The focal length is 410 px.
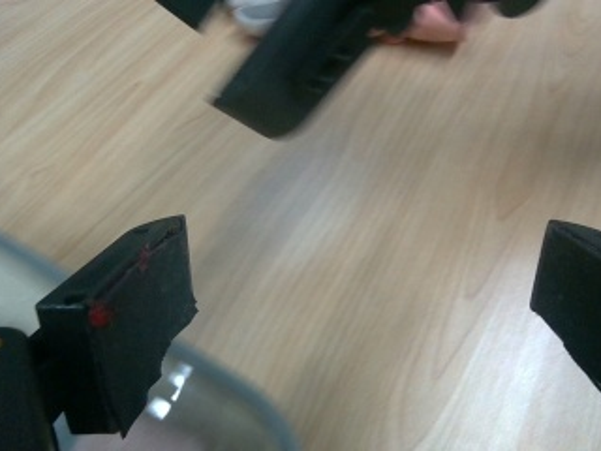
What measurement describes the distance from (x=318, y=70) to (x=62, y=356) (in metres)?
0.090

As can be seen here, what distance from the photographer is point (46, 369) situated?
64 mm

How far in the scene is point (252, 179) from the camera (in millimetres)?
273

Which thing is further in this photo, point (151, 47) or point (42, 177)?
point (151, 47)

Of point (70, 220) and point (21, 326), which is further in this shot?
point (70, 220)

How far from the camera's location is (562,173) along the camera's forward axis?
10.16 inches

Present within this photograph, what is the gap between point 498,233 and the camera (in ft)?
0.791

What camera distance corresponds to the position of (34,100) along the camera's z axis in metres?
0.323

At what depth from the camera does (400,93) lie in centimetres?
30.2

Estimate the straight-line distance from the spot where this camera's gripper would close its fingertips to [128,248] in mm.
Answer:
60

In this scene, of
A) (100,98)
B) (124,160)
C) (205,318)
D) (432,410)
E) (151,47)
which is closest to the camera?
(432,410)

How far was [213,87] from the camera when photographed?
1.041ft

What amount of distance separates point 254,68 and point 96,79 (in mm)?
269

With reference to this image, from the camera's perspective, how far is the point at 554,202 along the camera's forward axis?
0.248 metres

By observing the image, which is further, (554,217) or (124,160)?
(124,160)

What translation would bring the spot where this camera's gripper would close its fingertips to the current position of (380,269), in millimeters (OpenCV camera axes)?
(30, 18, 123)

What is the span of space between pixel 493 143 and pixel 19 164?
32.8cm

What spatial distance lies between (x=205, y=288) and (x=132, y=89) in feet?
0.593

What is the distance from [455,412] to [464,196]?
0.129 meters

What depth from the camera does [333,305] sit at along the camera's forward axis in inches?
8.96

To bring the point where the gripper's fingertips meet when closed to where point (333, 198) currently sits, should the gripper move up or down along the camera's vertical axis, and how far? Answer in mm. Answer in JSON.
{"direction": "up", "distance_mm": 25}

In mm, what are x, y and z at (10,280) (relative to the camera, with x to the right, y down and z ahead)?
(-168, 32, 245)

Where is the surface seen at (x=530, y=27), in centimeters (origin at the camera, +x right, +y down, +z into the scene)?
(19.4, -16.7, 33.0)

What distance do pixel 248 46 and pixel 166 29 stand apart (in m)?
0.077

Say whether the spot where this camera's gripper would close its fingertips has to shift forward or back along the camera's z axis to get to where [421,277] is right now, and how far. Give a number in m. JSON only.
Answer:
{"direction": "forward", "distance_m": 0.119}

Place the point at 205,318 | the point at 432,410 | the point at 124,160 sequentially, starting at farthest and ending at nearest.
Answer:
the point at 124,160 > the point at 205,318 > the point at 432,410

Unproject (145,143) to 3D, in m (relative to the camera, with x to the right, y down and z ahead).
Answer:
(-0.109, -0.058, 0.294)
